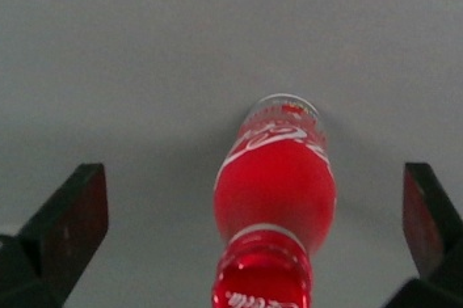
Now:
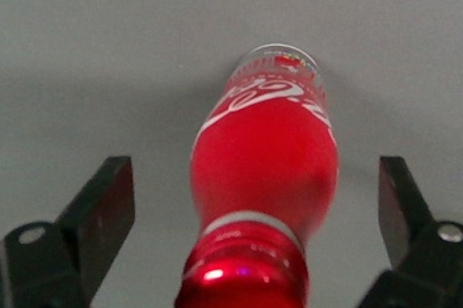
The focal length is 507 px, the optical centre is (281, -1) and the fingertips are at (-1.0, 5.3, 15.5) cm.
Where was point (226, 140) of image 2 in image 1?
[244, 172]
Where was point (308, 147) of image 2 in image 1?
[312, 178]
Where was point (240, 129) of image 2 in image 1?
[256, 163]
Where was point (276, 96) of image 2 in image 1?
[284, 137]
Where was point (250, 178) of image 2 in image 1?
[265, 200]
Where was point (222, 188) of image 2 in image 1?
[242, 208]
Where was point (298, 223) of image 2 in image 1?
[304, 235]
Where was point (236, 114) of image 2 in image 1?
[252, 152]
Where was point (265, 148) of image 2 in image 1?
[276, 180]
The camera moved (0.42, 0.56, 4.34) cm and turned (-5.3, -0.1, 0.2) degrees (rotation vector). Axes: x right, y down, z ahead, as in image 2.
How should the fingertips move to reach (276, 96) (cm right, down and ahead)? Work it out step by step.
Match in image 1: (284, 137)
Lens distortion: small
Without the rotation = (284, 137) rotated by (5.3, 0.1, -0.2) degrees = (285, 88)
Parallax in x = 285 - 276 = 9 px, too small to triangulate
Estimated depth ≈ 18.0 cm
Right of the camera = (x - centre x) * depth / focal length = (276 - 281) * 18.0 / 507 = -0.2 cm
Down from the camera = (y - centre y) * depth / focal length = (96 - (-1)) * 18.0 / 507 = 3.4 cm
From the fingertips = (right, down, depth) - fingertips = (-0.2, 3.4, 18.0) - (-1.0, 5.3, 15.5) = (0.8, -1.9, 2.5) cm
Between the fingers? no
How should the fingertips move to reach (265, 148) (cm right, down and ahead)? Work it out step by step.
Match in image 1: (276, 180)
Lens distortion: small
Without the rotation = (276, 180) rotated by (5.3, 0.1, -0.2) degrees = (278, 129)
Parallax in y = 129 - 148 = -19 px
Pixels from centre = 129 - (-1) = 130 px
Depth = (focal length * move down - pixels from centre * move ahead) / parallax = (507 * 0.56 - 130 * 4.34) / (-19) = (283.92 - 564.2) / (-19) = -280.28 / (-19) = 14.8 cm
Right of the camera = (x - centre x) * depth / focal length = (265 - 281) * 14.8 / 507 = -0.5 cm
Down from the camera = (y - centre y) * depth / focal length = (148 - (-1)) * 14.8 / 507 = 4.3 cm
From the fingertips = (right, down, depth) - fingertips = (-0.5, 4.3, 14.8) - (-1.0, 5.3, 15.5) = (0.5, -1.0, -0.7) cm
Between the fingers? maybe
